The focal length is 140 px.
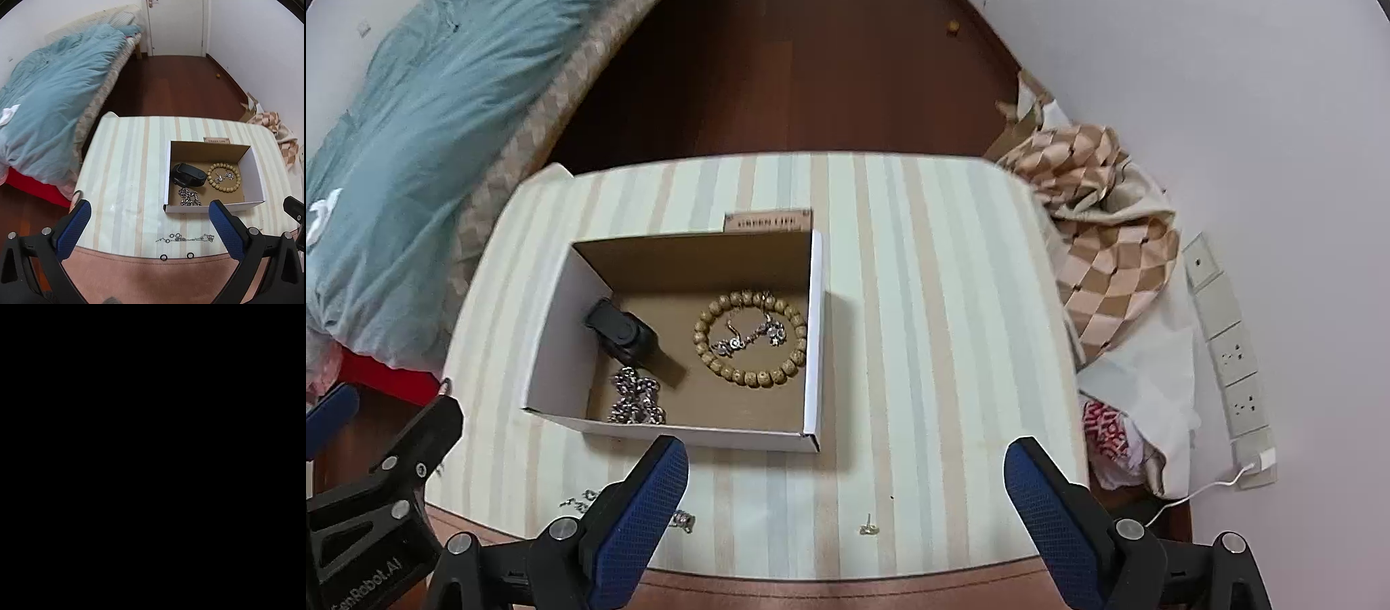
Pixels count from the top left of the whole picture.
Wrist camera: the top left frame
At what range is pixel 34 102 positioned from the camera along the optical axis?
278 mm

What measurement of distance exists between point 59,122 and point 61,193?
0.840 feet

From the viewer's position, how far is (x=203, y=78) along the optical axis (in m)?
1.392

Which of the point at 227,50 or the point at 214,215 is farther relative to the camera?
the point at 227,50

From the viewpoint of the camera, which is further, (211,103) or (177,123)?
(211,103)

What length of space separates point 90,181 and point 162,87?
1.242m

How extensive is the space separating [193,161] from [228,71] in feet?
5.407

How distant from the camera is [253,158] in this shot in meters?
0.236

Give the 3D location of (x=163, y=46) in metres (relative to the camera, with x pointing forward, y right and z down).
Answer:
(1.768, 0.183, -1.639)

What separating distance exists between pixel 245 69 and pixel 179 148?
1.349 metres

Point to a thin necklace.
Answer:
[186, 238]

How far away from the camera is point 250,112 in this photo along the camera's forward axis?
0.747 metres

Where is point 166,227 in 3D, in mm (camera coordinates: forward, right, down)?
(240, 28, 140)

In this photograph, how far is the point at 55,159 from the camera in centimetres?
29.2

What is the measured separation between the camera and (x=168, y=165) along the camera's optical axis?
0.234 m

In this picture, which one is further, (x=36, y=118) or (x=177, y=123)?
(x=177, y=123)

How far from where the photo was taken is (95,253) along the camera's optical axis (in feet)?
0.699

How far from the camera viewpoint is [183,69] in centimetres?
154.1
